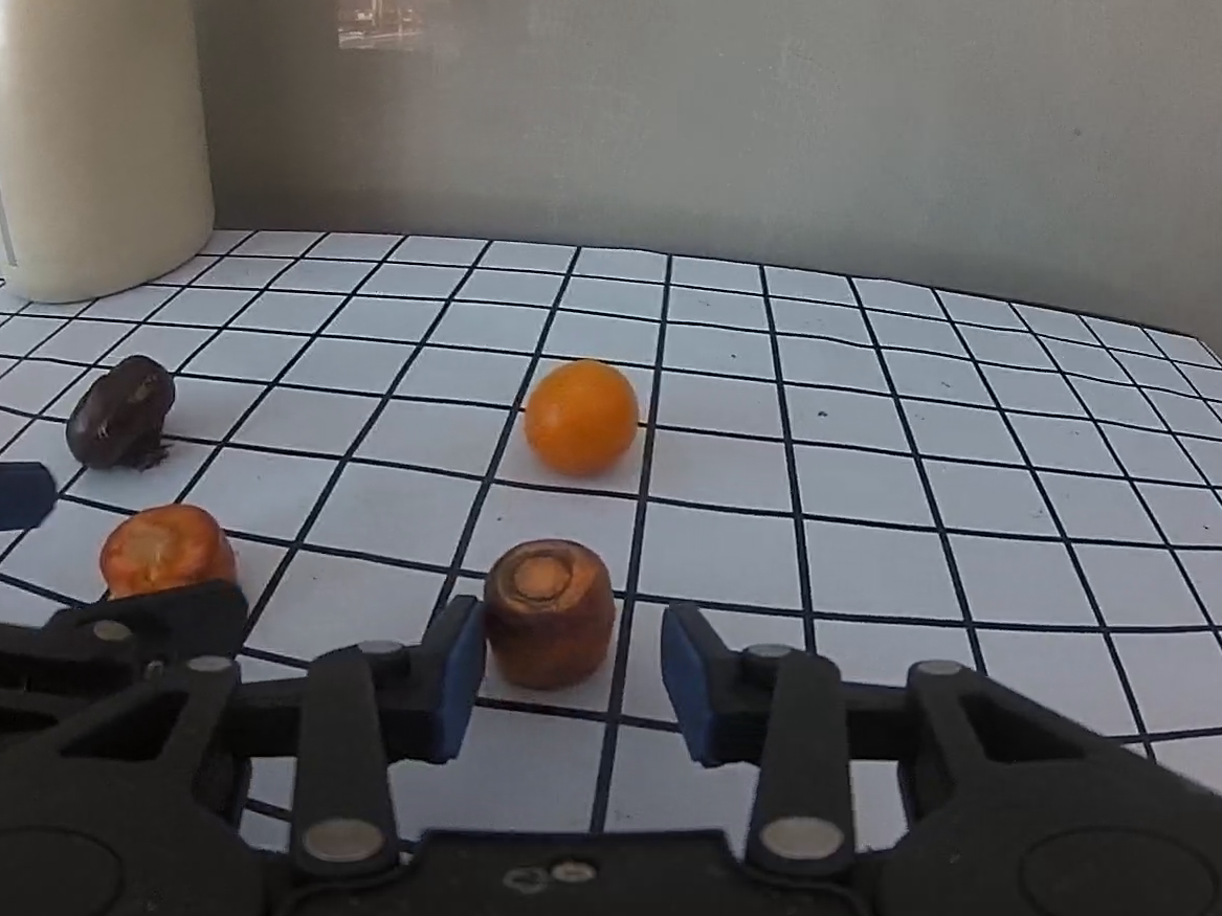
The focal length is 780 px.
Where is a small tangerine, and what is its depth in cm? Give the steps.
Position in the image: (581, 416)
Edges: (581, 359), (581, 478)
Apparent size = 478 - 359 = 119 px
Actual size ~ 3.5 cm
Distance from the camera = focal length * actual size / apparent size = 780 * 3.5 / 119 = 22.9 cm
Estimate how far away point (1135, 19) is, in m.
0.301
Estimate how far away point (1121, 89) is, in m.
0.325
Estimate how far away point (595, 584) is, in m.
0.148
